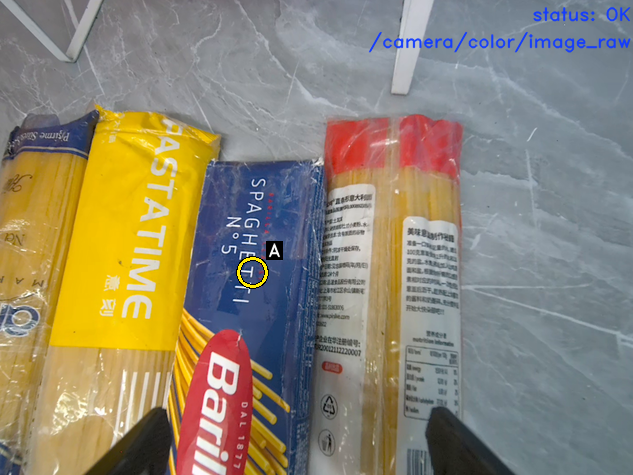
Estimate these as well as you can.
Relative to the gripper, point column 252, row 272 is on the left.
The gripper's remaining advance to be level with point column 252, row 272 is seven centimetres.
